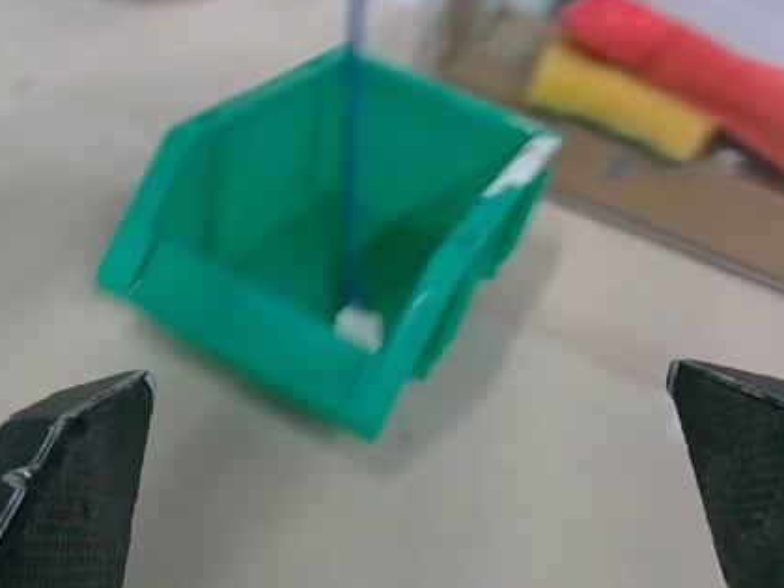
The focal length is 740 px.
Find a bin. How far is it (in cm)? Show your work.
Location: (224, 312)
Edges: (166, 136), (472, 293)
Span in pixels = sqrt((472 - 166)^2 + (293 - 136)^2) = 344 px
Actual span ≈ 13.0 cm
Distance from the camera = focal length * actual span / span in pixels = 740 * 13.0 / 344 = 28.0 cm
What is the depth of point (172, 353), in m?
0.278
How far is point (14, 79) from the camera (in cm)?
42.6
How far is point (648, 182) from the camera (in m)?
0.447
